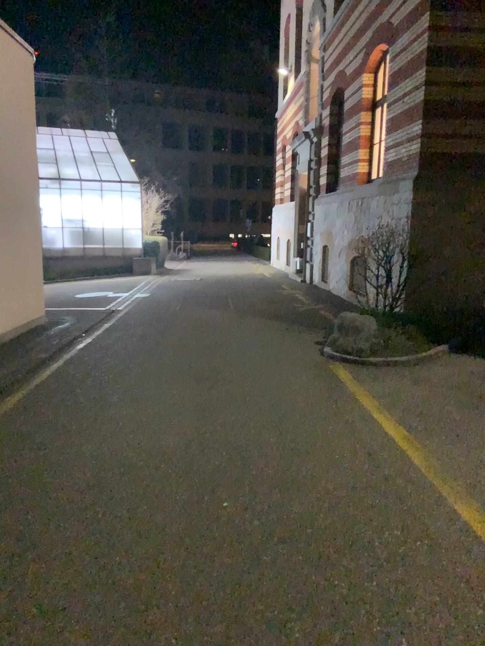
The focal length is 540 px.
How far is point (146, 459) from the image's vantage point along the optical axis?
3.60m

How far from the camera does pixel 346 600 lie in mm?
2209

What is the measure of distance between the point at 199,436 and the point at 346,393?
1579 mm

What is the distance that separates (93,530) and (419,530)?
1.66m

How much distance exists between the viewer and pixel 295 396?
4.88m

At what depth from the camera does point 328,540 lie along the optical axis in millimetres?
2643

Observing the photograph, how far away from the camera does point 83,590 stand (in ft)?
7.52

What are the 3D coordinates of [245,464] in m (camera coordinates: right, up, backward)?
(0.02, -0.97, -3.51)

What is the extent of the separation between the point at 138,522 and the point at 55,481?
777mm

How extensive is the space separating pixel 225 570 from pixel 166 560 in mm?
283

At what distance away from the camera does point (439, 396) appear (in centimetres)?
477

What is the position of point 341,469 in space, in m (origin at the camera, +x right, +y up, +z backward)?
(0.63, -0.98, -3.41)

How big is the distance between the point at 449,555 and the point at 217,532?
1.11 m

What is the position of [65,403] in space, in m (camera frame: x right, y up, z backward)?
(-1.55, -0.77, -4.72)

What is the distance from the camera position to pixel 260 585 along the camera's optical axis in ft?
7.58

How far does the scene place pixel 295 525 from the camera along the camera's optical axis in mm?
2779

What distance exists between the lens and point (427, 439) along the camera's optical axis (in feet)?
12.7
